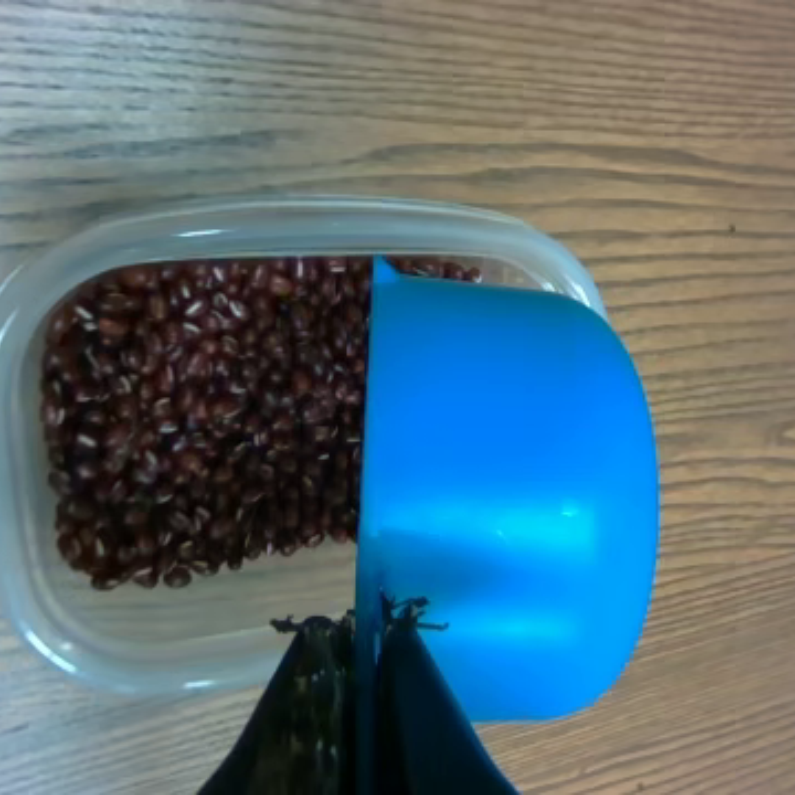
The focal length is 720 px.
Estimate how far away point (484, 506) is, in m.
0.098
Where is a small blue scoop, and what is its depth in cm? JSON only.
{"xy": [506, 533], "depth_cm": 9.8}
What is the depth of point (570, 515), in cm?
10.0
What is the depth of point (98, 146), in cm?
20.5
